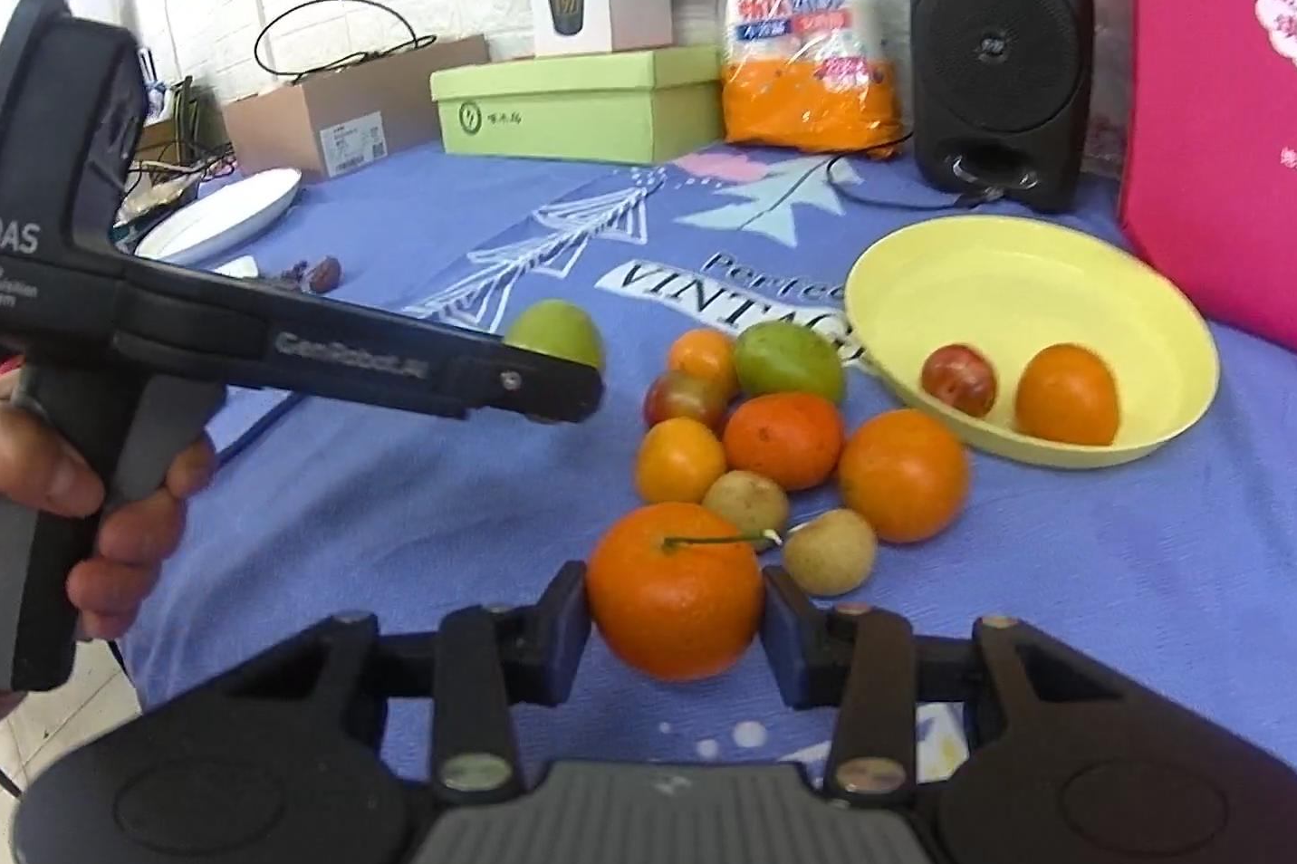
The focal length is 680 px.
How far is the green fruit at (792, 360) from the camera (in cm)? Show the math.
Physical size ≈ 4.1 cm
Edges: (735, 355), (841, 365)
Apparent size = sqrt((841 - 735)^2 + (365 - 355)^2) = 106 px
Distance from the camera = focal length * physical size / apparent size = 680 * 4.1 / 106 = 26.3 cm
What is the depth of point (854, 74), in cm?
45.6
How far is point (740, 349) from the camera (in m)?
0.26
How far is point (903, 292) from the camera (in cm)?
32.0
